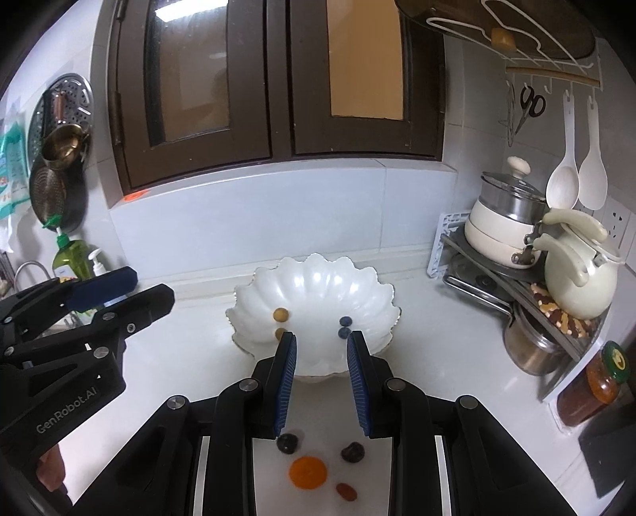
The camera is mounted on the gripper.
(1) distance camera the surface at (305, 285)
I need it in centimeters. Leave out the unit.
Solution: 50.3
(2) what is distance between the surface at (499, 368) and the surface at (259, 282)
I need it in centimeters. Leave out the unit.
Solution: 48.7
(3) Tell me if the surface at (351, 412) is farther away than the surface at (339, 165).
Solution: No.
